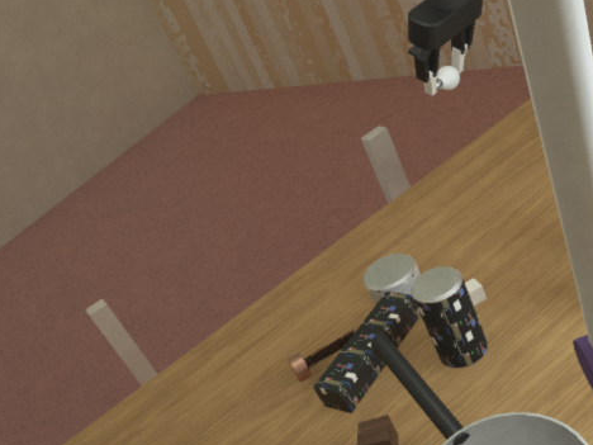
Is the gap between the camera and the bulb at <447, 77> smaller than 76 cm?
No.
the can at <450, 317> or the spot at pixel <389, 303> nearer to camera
can at <450, 317>
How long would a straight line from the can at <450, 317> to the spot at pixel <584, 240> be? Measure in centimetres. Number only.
40.8
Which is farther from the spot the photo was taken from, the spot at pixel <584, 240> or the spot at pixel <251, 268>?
spot at pixel <251, 268>
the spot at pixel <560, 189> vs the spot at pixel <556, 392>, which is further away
spot at pixel <556, 392>
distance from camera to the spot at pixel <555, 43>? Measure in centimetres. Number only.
40.4
